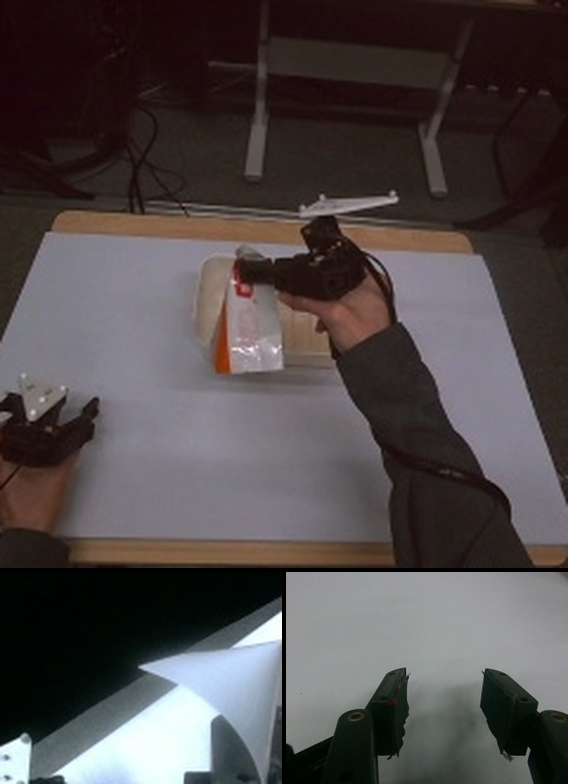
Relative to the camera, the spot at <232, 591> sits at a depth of 1.30 metres.
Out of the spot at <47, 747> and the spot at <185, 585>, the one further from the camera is the spot at <47, 747>.
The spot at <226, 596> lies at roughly 1.30 metres from the camera.
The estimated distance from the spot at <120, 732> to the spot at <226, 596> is 0.87 metres.
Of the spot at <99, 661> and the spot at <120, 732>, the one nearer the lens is the spot at <120, 732>.
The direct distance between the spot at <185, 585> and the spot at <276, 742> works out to 1.17 metres.
